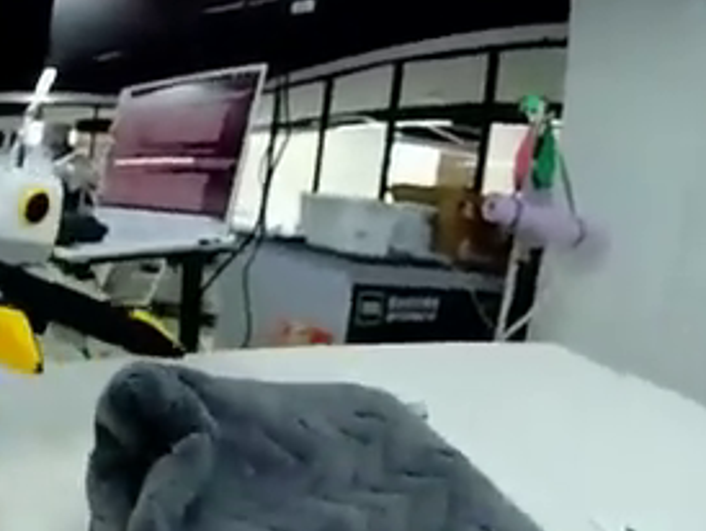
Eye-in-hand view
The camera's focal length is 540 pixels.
* **pixel [349, 243] depth:** 2.39 metres.
* **pixel [408, 215] distance from viewpoint:** 2.73 metres.
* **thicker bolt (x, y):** Not found.
